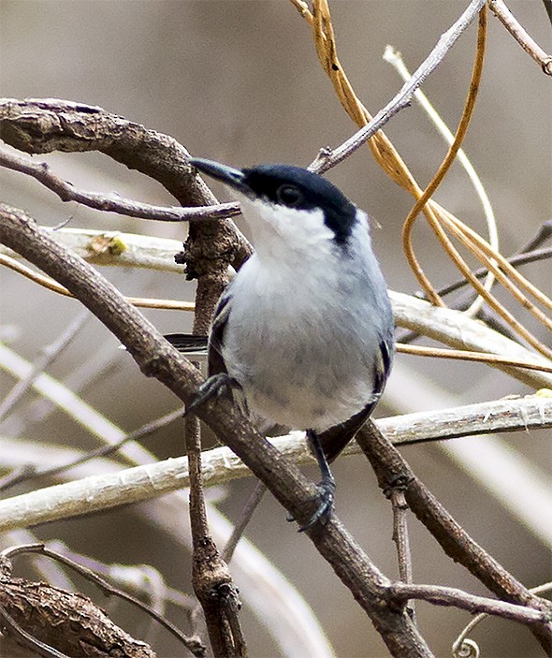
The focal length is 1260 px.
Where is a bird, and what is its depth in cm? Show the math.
Pixel: (301, 313)
Edge pixels: (282, 164), (324, 520)
Size in pixels = sqrt((324 - 282)^2 + (520 - 164)^2) = 358 px
True size ≈ 6.6 cm
Depth = focal length * true size / size in pixels = 1260 * 6.6 / 358 = 23.2 cm
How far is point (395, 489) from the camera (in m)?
0.248
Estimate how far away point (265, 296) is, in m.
0.228
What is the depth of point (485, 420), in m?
0.258
